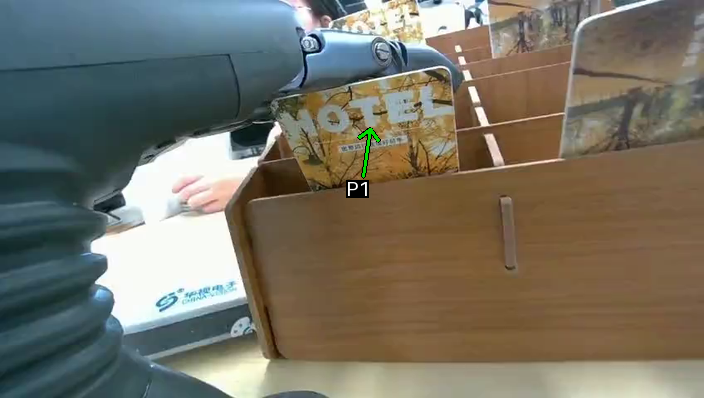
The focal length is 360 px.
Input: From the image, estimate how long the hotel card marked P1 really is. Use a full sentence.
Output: End to end, the hotel card marked P1 spans about 2.2 in.
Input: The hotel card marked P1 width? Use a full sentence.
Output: From the image, the width of the hotel card marked P1 is estimated at 1.4 in.
